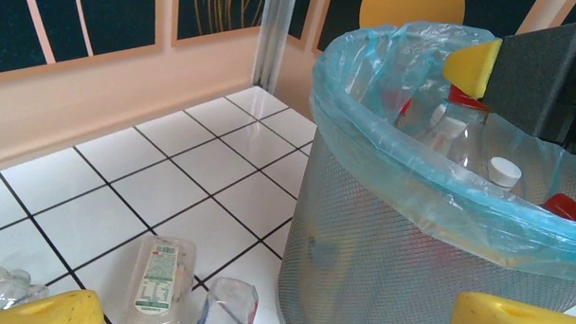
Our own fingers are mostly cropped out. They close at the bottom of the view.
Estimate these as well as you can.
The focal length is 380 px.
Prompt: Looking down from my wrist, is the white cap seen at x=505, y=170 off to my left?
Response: No

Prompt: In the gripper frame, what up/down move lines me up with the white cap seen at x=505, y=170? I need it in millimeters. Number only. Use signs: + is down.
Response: 70

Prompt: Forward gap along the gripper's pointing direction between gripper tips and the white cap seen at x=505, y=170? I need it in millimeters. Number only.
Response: 227

